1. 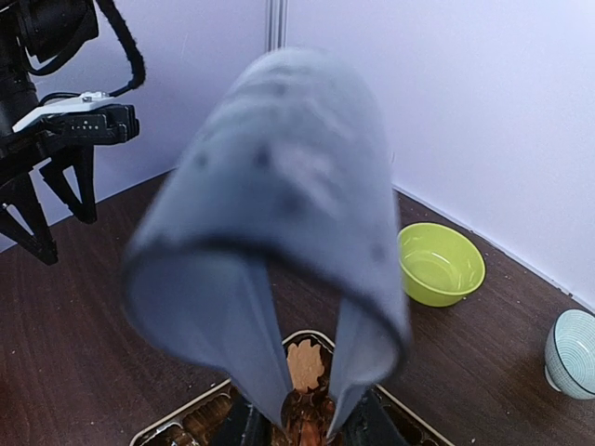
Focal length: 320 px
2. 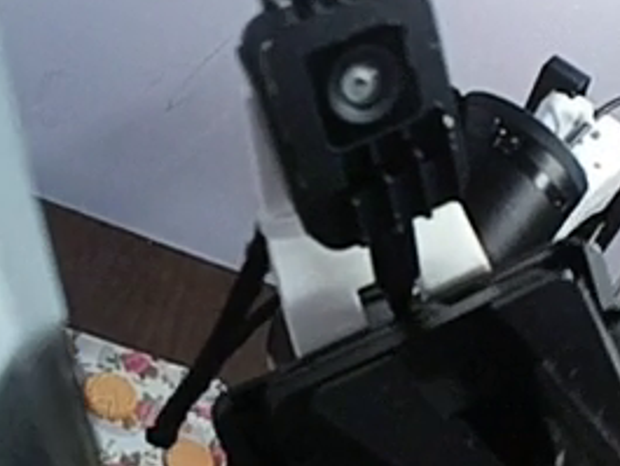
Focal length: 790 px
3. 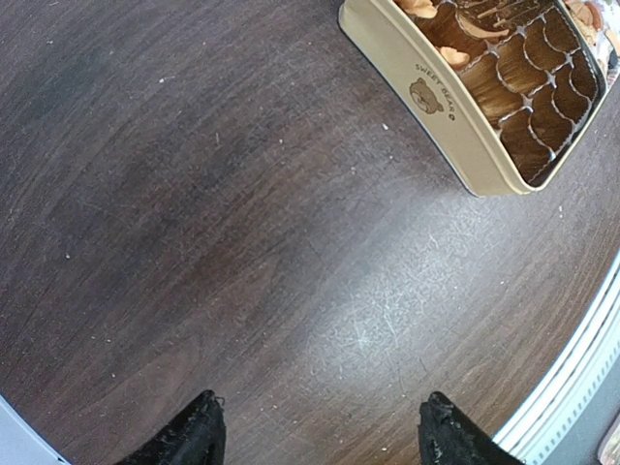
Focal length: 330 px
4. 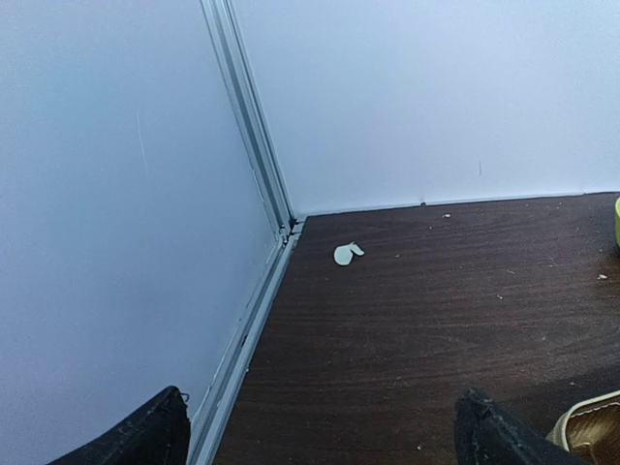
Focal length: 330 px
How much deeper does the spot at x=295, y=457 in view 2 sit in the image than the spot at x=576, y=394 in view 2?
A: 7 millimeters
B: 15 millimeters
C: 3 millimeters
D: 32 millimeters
D
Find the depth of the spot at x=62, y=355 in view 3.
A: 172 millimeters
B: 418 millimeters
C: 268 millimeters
A
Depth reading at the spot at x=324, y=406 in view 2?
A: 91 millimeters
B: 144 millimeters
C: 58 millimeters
B
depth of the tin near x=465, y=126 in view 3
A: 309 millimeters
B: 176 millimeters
B
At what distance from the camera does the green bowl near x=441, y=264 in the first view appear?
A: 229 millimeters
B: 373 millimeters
B
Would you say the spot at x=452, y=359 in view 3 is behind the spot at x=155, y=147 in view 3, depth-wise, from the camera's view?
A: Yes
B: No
A
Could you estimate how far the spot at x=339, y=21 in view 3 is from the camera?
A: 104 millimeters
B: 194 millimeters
B
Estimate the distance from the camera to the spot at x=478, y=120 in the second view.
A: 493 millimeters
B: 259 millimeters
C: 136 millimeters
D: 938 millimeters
B
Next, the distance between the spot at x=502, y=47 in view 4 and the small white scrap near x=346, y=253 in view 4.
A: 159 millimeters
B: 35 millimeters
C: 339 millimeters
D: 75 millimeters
C
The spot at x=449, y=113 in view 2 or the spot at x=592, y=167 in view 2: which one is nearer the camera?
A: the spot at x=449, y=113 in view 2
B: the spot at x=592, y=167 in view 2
A
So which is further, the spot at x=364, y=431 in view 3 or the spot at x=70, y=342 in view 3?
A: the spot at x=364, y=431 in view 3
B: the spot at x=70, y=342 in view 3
A
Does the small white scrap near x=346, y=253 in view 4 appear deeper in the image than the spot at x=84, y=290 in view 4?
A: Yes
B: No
A
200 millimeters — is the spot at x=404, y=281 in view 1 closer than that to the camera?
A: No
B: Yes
A
